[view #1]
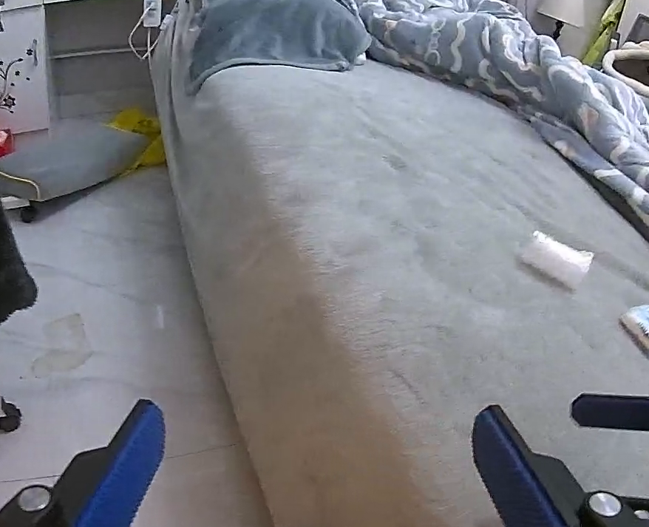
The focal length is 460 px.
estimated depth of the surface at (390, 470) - 0.280m
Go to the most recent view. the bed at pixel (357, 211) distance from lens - 0.458m
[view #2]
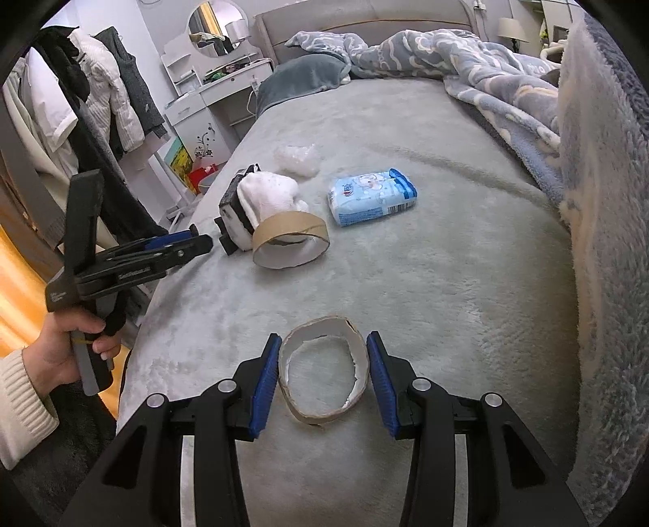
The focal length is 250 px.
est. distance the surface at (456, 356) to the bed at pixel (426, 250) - 0.079m
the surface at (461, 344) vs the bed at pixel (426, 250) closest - The surface at (461, 344)
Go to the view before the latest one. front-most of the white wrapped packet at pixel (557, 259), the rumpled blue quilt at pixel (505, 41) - The white wrapped packet
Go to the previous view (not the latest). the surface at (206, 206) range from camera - 0.728m
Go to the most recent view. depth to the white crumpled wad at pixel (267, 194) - 0.171m
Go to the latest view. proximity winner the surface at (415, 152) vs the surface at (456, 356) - The surface at (456, 356)
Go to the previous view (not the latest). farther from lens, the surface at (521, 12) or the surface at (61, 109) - The surface at (521, 12)
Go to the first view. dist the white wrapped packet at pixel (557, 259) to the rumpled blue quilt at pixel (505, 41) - 0.749m
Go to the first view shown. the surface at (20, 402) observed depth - 0.635m
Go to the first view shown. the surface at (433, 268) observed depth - 0.393m
